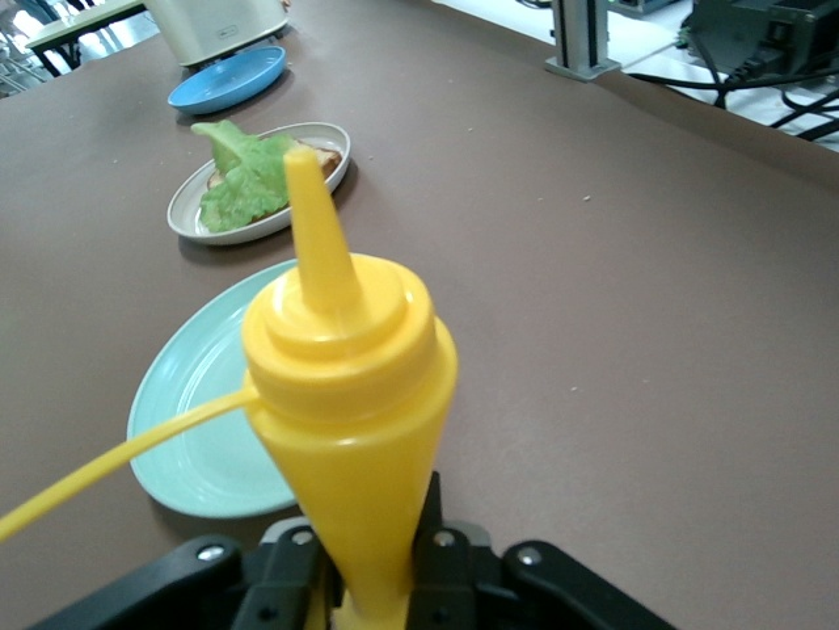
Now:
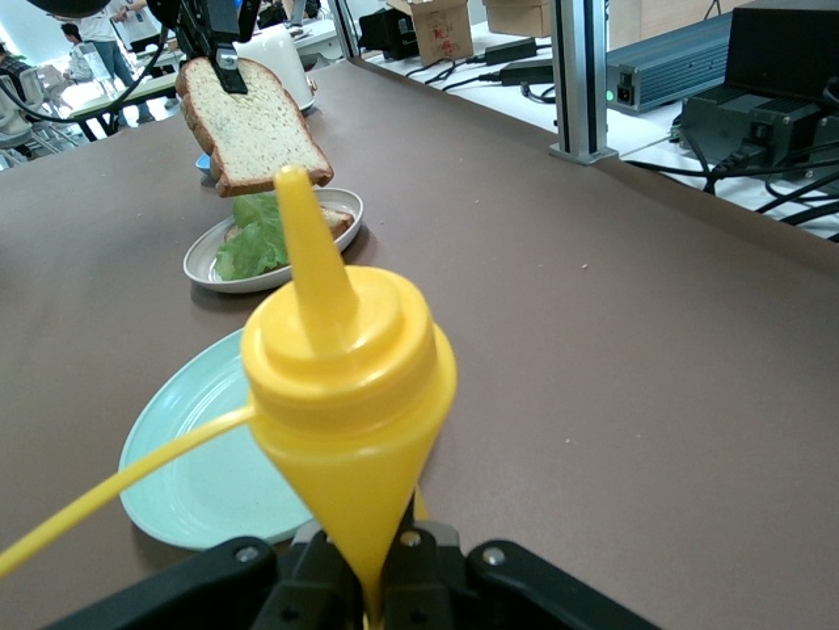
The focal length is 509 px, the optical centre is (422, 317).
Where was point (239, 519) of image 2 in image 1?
[252, 482]
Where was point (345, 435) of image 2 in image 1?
moved
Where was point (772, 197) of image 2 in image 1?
[789, 108]
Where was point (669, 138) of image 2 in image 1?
[676, 44]
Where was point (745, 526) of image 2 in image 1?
[753, 470]
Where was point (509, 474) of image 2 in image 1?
[516, 425]
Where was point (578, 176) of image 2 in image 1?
[578, 95]
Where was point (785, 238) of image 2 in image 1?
[803, 157]
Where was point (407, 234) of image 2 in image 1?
[398, 169]
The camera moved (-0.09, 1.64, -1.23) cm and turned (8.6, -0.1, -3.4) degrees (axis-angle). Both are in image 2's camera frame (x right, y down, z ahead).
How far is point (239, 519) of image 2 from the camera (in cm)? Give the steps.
In image 1: (252, 482)
Lens distortion: small
Without the rotation = (252, 482) rotated by (-8.6, 0.1, 3.4) degrees = (230, 560)
Disparity in y = 560 − 519 = 41 px
Pixels from centre = 560 − 317 = 243 px
Depth = (focal length × move down − pixels from centre × move ahead) ÷ disparity = (509 × 1.64 − 243 × (-1.23)) ÷ 41 = (834.76 − (-298.89)) ÷ 41 = 1133.65 ÷ 41 = 27.7 cm
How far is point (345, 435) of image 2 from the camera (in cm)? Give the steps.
In image 1: it moved, so can't triangulate
Depth by eye ≈ 9.1 cm
